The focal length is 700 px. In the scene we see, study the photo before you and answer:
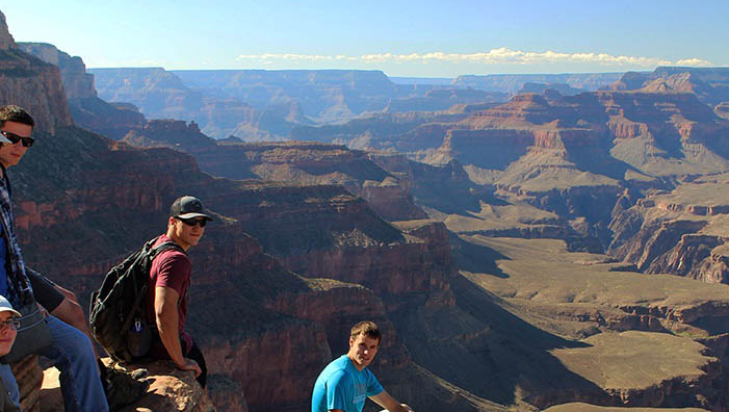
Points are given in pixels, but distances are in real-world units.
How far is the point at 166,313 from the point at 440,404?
45.1 meters

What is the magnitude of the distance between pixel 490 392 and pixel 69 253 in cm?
3574

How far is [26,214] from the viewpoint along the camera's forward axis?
45.9 m

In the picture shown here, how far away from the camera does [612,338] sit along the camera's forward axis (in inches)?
2994

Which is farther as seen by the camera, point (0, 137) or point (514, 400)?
point (514, 400)

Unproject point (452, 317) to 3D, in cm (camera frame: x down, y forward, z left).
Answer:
(1188, 7296, -942)

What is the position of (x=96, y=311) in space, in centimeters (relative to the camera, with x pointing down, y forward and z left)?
(133, 889, 333)

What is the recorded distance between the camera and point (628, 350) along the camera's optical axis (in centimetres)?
7102

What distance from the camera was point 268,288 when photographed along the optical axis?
5321cm

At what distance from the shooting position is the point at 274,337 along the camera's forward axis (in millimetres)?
46492

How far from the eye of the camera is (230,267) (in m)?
52.5

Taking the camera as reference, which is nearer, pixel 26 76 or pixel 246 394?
pixel 246 394

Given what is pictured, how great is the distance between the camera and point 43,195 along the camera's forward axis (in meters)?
48.7

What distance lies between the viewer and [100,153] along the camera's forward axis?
6045 cm

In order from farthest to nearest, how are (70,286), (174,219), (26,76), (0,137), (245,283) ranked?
(26,76) > (245,283) > (70,286) > (174,219) > (0,137)

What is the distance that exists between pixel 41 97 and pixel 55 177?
12889 millimetres

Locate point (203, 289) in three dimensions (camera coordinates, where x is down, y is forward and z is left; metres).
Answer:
(5.84, 48.85, 11.07)

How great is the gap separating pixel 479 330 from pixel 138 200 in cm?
3557

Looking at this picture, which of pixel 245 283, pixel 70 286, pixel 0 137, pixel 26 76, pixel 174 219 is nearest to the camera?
pixel 0 137

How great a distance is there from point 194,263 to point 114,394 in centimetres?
4336

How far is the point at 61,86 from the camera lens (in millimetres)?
68066

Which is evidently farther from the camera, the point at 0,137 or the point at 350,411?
the point at 350,411

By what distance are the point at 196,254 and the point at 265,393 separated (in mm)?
12046
